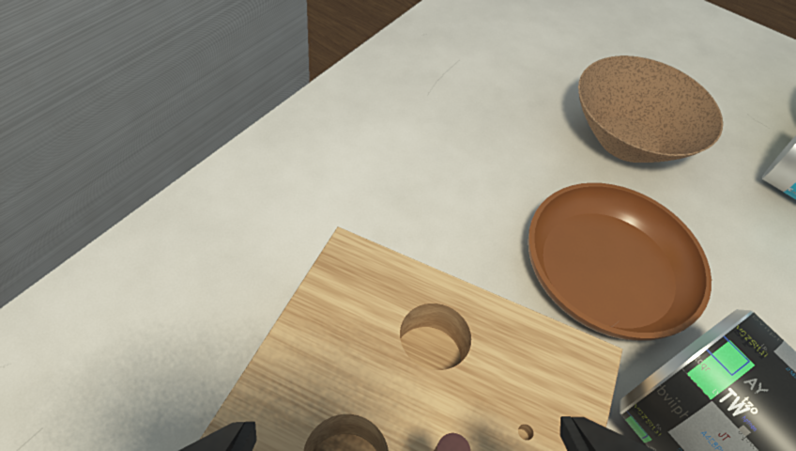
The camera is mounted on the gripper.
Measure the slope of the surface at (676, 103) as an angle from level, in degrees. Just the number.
53
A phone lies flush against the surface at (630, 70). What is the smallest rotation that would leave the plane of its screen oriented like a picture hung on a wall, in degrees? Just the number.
33
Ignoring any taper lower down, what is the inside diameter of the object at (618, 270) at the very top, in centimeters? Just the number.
9.7
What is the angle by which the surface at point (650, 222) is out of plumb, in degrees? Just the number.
42
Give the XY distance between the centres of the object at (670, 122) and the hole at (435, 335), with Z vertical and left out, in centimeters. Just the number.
23.0
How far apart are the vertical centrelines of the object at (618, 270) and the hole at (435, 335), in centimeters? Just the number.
12.9
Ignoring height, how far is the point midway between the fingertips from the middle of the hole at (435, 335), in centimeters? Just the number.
7.0
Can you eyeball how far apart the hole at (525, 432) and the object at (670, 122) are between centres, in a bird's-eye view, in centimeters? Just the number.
24.4
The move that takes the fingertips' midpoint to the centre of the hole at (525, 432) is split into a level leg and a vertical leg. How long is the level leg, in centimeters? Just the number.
6.4
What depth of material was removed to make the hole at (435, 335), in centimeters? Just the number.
2.4
